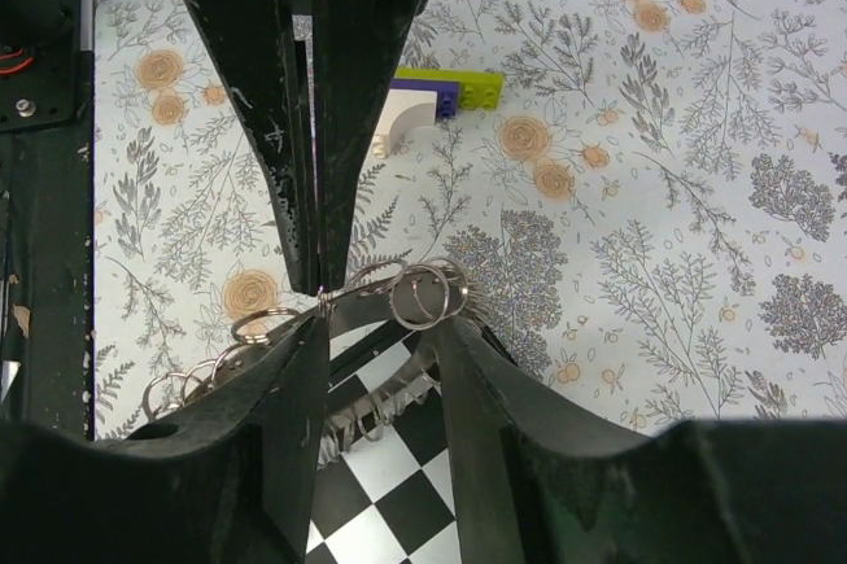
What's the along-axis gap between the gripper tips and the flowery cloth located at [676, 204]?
0.214 m more.
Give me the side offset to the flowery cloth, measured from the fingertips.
It comes to 0.215 m right.
